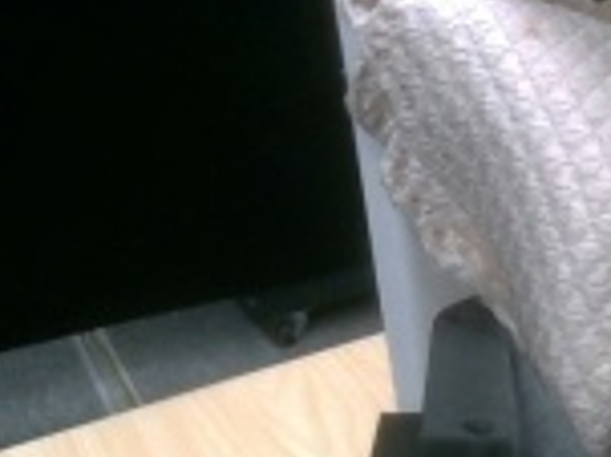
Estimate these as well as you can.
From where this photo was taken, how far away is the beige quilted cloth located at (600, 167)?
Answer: 86 millimeters
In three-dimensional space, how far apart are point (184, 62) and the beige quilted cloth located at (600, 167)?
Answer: 1160 millimeters
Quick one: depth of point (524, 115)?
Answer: 88 millimeters
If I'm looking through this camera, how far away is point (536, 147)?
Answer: 88 millimeters
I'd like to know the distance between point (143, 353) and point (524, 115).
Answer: 1628 millimeters
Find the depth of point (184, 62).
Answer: 1213 millimeters
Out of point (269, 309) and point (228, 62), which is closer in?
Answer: point (228, 62)
